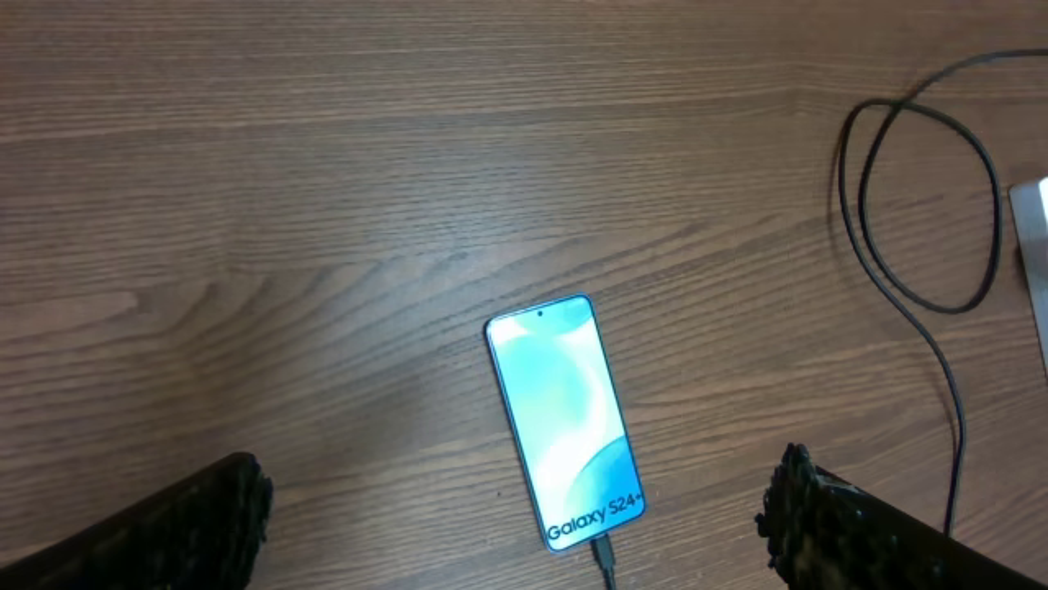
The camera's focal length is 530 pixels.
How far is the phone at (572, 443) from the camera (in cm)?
35.3
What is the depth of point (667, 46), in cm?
40.9
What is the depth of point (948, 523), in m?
0.458
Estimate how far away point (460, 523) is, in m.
0.336
